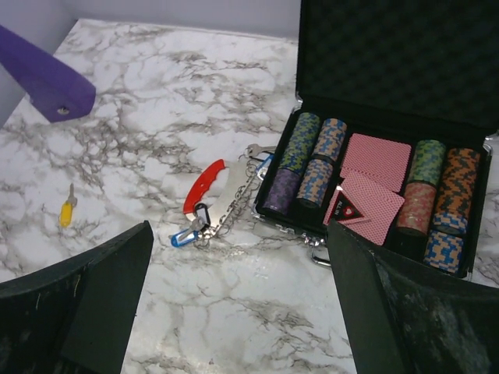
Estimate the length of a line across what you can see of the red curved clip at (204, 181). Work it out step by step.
Real size ≈ 11.4 cm
Edges: (183, 212), (220, 159)
Apparent size = √((220 − 183)² + (212 − 159)²) = 65 px
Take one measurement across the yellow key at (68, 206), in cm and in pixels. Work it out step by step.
Real size ≈ 7.4 cm
Edges: (62, 227), (74, 190)
Apparent size = √((74 − 62)² + (227 − 190)²) = 39 px
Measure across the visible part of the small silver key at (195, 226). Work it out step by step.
Real size ≈ 5.1 cm
Edges: (181, 241), (203, 219)
Apparent size = √((203 − 181)² + (241 − 219)²) = 31 px
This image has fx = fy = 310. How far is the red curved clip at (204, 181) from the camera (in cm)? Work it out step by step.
Depth = focal length × real size ÷ apparent size = 310 × 11.4 ÷ 65 = 54.4 cm
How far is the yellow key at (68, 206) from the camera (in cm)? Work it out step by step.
Depth = focal length × real size ÷ apparent size = 310 × 7.4 ÷ 39 = 58.8 cm
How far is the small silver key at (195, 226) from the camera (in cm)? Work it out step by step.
Depth = focal length × real size ÷ apparent size = 310 × 5.1 ÷ 31 = 51.0 cm
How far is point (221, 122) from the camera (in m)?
0.587
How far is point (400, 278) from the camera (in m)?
0.080
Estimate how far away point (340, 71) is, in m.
0.469
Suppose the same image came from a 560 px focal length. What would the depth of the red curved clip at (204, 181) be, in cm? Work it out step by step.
Depth = focal length × real size ÷ apparent size = 560 × 11.4 ÷ 65 = 98.2 cm
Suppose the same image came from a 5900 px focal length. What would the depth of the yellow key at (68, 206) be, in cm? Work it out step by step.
Depth = focal length × real size ÷ apparent size = 5900 × 7.4 ÷ 39 = 1119.5 cm
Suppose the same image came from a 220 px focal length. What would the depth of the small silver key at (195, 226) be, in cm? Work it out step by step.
Depth = focal length × real size ÷ apparent size = 220 × 5.1 ÷ 31 = 36.2 cm
